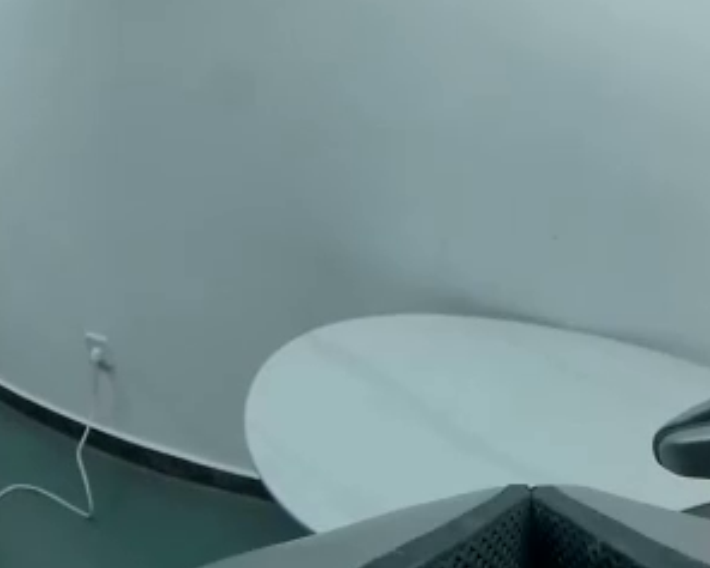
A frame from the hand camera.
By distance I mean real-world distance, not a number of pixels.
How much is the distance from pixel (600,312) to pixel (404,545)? Roughly 88.4 cm
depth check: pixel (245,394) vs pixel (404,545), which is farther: Pixel (245,394)
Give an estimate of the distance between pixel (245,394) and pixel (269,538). Roughly 45.4 cm
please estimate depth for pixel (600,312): Roughly 73.9 cm
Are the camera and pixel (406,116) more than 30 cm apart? Yes
